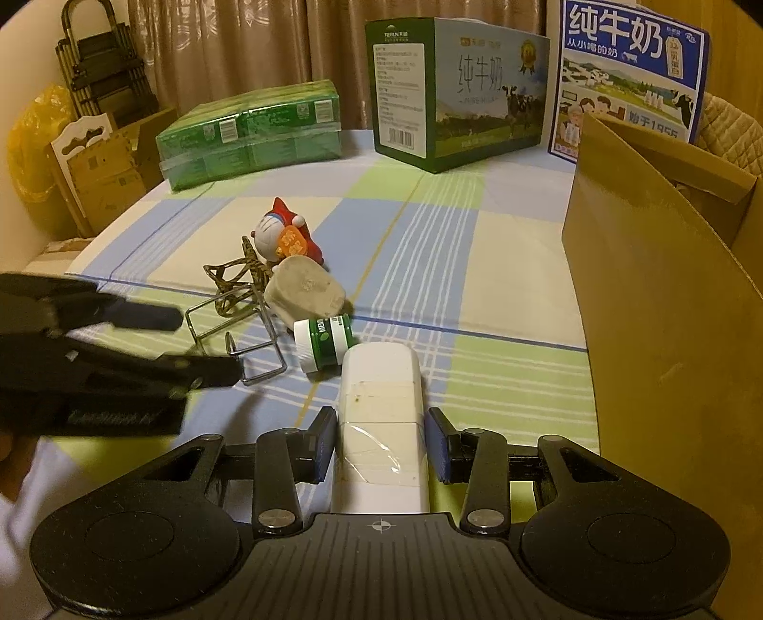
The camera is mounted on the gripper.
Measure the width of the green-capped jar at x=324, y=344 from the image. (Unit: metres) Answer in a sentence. Width-wise, the green-capped jar at x=324, y=344 comes in at 0.033 m.
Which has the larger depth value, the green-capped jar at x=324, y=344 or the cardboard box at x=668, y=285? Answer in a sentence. Comparing the cardboard box at x=668, y=285 and the green-capped jar at x=324, y=344, the more distant object is the green-capped jar.
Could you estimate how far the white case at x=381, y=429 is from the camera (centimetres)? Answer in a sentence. The distance from the camera to the white case at x=381, y=429 is 13.5 cm.
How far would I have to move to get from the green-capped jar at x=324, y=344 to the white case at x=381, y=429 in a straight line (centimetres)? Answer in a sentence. The real-world distance between the green-capped jar at x=324, y=344 and the white case at x=381, y=429 is approximately 7.5 cm.
